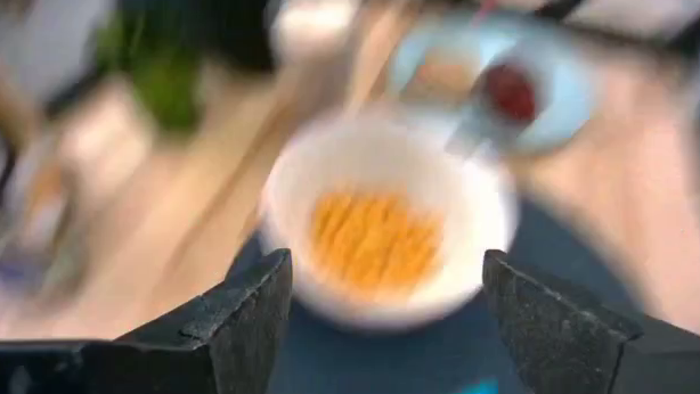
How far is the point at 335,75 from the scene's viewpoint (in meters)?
0.373

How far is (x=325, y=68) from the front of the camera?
35.1cm

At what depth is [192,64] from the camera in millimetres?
428

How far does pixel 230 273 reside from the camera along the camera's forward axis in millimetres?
348

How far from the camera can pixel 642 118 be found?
544 millimetres

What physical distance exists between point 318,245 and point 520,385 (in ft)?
0.671

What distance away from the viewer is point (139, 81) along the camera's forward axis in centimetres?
39.2

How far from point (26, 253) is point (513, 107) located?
1.693ft

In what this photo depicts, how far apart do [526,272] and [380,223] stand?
0.262m

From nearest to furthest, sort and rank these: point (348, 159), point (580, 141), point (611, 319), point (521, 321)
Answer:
point (611, 319) < point (521, 321) < point (348, 159) < point (580, 141)

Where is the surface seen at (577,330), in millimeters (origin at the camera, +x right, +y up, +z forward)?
(42, -25, 67)

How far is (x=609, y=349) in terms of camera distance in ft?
0.196

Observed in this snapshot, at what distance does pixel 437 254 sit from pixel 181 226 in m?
0.255

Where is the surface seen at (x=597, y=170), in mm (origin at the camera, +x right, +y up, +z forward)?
(324, 35, 473)

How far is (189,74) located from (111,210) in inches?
6.77

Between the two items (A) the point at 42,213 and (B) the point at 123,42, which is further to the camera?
(B) the point at 123,42

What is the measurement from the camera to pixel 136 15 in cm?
41.6

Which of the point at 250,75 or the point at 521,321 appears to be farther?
the point at 250,75

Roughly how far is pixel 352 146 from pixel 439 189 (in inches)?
3.41

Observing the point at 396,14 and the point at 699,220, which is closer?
the point at 699,220

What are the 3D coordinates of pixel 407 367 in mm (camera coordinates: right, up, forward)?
(48, -141, 302)

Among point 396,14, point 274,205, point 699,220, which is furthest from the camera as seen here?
point 396,14

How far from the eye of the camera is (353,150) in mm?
336
